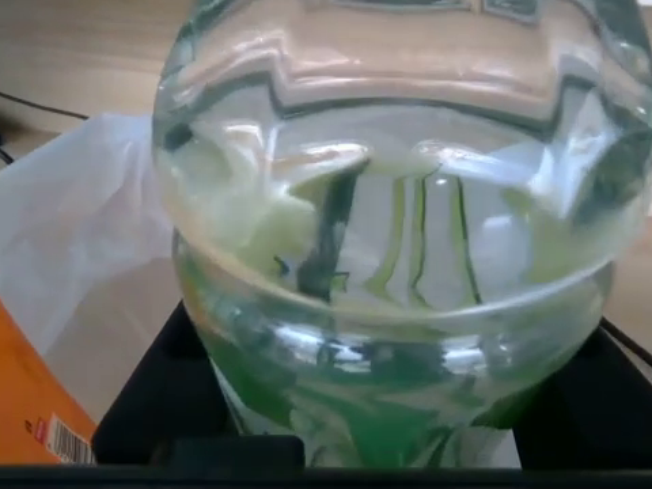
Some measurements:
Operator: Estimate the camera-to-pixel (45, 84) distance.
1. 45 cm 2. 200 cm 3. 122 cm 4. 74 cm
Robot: 1.
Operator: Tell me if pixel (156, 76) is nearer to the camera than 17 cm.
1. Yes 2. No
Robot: 2.
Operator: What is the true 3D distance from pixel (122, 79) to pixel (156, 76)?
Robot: 4 cm
